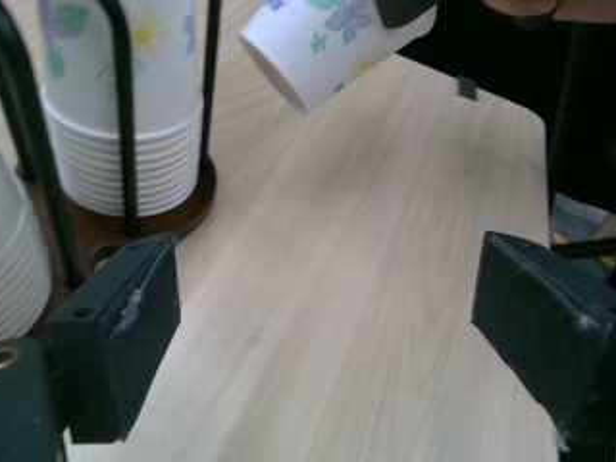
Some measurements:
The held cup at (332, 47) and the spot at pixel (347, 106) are 18.2 cm apart.
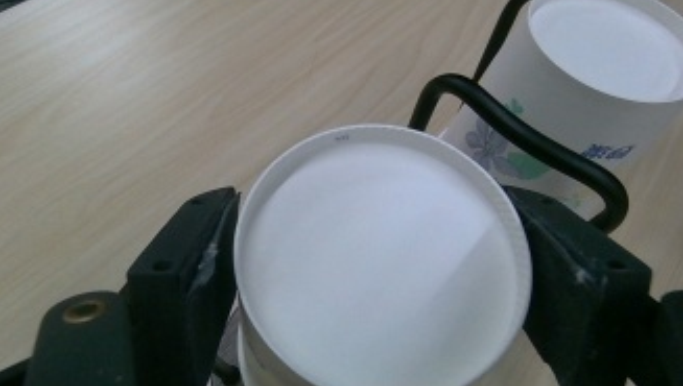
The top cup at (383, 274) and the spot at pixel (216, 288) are 3.0 cm apart.
